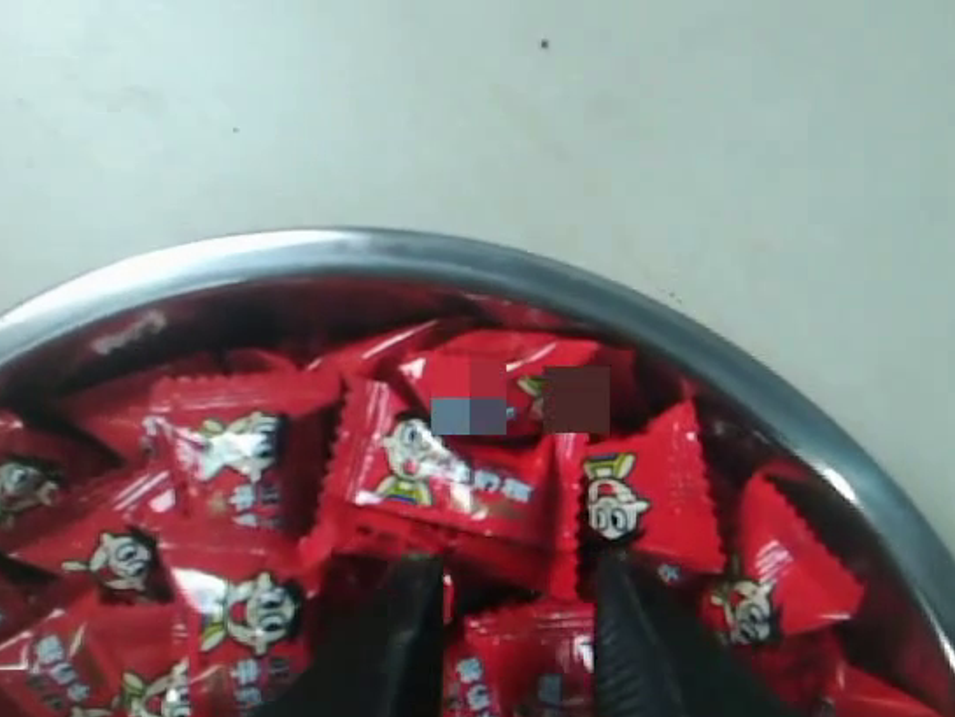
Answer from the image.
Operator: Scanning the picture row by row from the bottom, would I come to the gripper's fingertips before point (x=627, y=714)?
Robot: no
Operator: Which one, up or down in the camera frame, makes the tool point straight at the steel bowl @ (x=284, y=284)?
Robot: up
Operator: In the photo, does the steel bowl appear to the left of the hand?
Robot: yes
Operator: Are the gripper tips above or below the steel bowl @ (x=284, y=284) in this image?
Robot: below
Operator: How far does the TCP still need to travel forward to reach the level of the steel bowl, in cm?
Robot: ~4.1 cm
